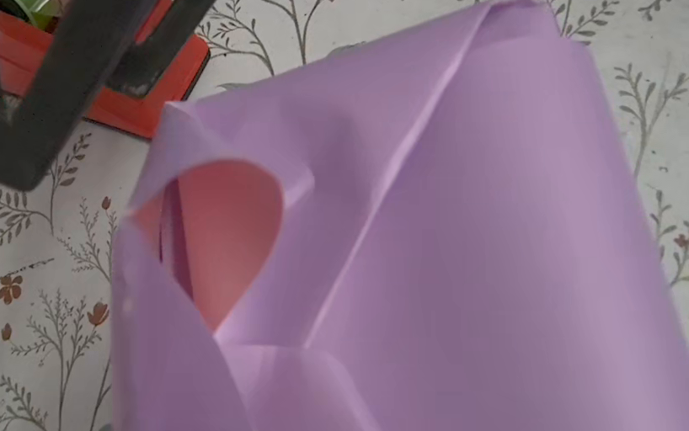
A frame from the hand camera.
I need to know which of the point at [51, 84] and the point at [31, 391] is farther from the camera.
The point at [31, 391]
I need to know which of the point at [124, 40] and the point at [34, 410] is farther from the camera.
The point at [34, 410]
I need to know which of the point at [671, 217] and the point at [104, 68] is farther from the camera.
The point at [671, 217]
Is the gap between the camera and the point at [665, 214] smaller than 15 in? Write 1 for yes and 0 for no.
1
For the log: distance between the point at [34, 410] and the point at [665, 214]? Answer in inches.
Approximately 10.3 in
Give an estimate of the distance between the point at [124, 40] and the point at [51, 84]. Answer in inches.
Approximately 0.6 in
